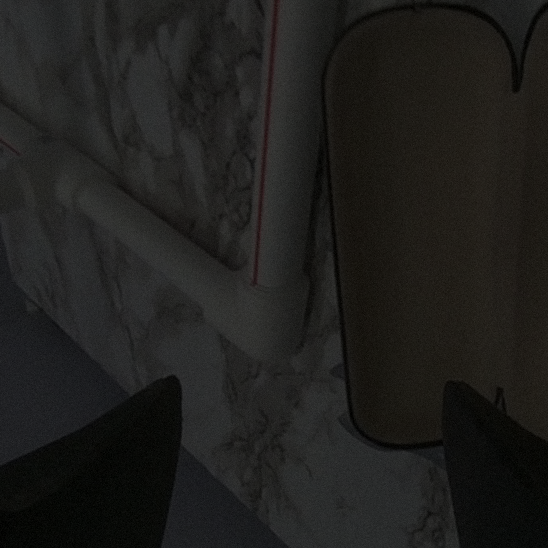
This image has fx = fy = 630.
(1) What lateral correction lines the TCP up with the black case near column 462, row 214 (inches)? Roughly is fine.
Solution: 2 inches to the right
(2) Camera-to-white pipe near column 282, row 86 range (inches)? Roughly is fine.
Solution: About 9 inches
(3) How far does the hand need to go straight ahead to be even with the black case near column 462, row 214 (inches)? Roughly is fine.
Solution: About 3 inches
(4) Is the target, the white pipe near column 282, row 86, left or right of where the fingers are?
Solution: Left
